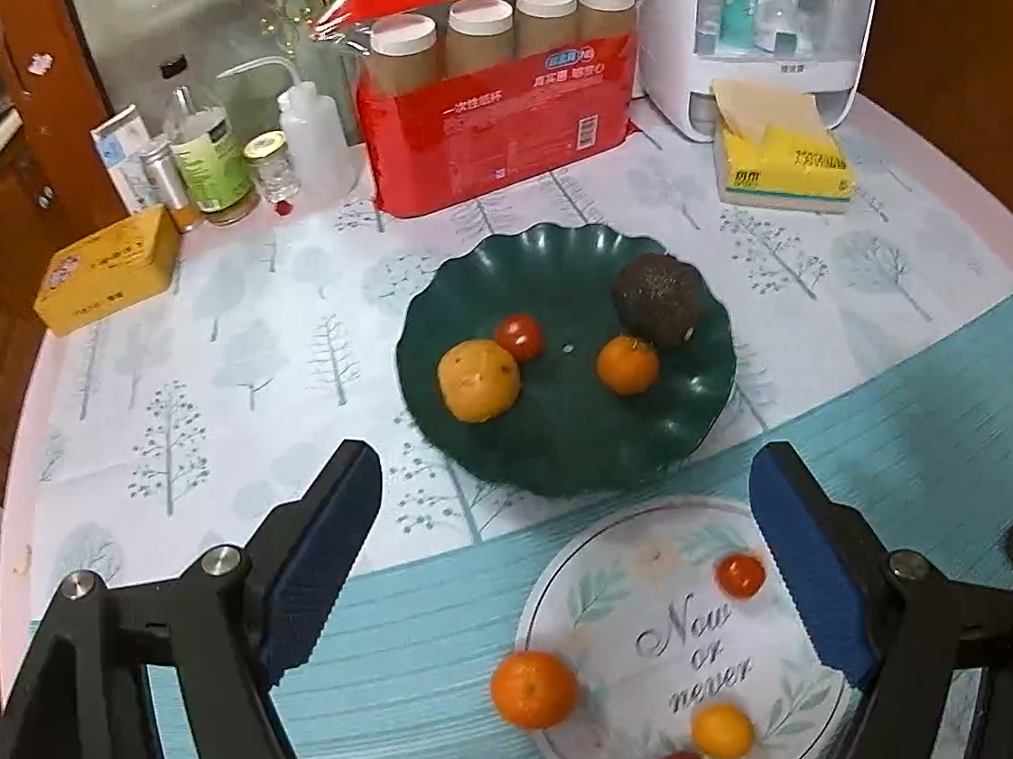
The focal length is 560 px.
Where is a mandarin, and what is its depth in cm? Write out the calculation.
Pixel: (628, 365)
Edges: (606, 344), (648, 387)
Size in pixels = sqrt((648 - 606)^2 + (387 - 344)^2) = 60 px
True size: about 4.1 cm
Depth = focal length * true size / size in pixels = 560 * 4.1 / 60 = 38.3 cm
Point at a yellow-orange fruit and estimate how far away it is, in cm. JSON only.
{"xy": [479, 380], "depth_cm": 34.4}
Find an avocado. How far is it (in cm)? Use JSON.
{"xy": [658, 299], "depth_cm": 38.0}
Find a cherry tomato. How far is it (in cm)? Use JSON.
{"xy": [518, 335], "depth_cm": 38.9}
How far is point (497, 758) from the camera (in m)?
0.227
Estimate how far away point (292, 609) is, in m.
0.068
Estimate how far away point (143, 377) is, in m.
0.405
